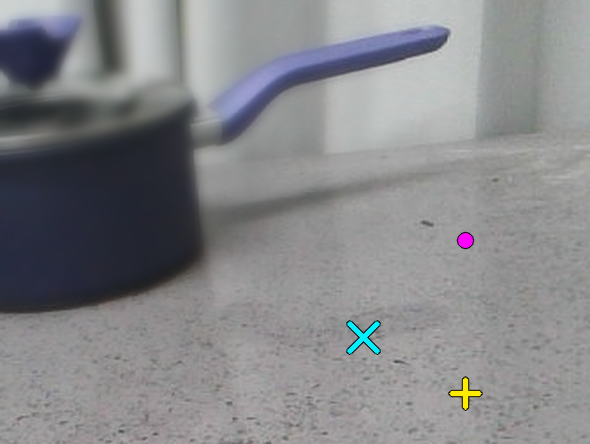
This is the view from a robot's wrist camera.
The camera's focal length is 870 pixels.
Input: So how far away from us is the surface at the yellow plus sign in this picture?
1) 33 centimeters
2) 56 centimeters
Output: 1) 33 centimeters
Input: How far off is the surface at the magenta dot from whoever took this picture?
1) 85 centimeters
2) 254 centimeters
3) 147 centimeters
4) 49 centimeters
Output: 4) 49 centimeters
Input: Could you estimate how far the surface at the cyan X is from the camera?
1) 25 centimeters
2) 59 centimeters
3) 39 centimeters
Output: 3) 39 centimeters
